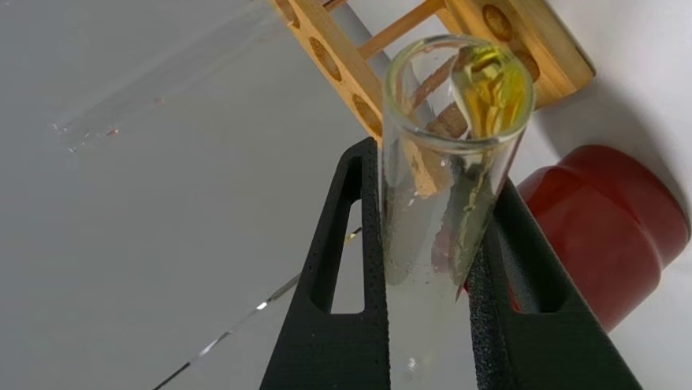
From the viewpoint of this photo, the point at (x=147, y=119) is 41.5 cm away.
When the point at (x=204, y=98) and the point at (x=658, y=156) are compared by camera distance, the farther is the point at (x=204, y=98).
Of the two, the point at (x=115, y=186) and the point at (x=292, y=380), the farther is the point at (x=115, y=186).
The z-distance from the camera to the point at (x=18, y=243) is 41.2 cm.
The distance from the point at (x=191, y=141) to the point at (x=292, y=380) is 37.0 cm.
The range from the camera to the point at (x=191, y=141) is 41.8 cm.
